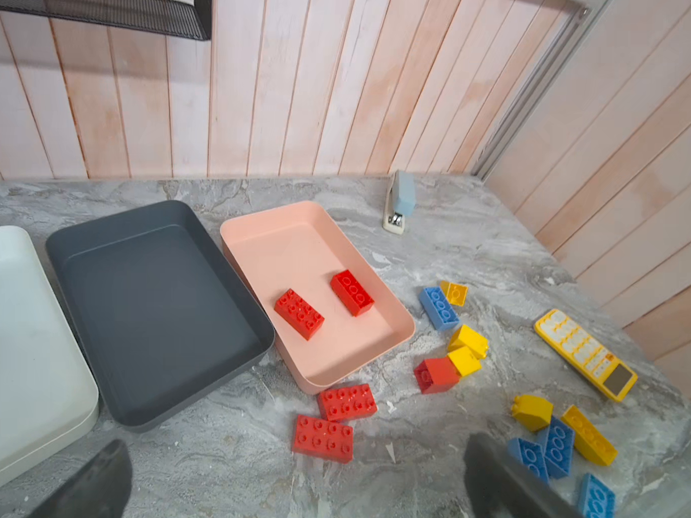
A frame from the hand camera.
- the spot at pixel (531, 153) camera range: 87.4 cm
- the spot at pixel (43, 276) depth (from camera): 33.8 cm
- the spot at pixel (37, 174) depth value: 48.7 cm
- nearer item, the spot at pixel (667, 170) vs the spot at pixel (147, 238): the spot at pixel (147, 238)
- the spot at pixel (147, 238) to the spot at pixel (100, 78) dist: 22.9 cm
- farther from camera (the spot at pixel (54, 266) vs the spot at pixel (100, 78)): the spot at pixel (100, 78)
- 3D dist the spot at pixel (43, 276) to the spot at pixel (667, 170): 98.2 cm
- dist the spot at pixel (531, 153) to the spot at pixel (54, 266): 96.3 cm
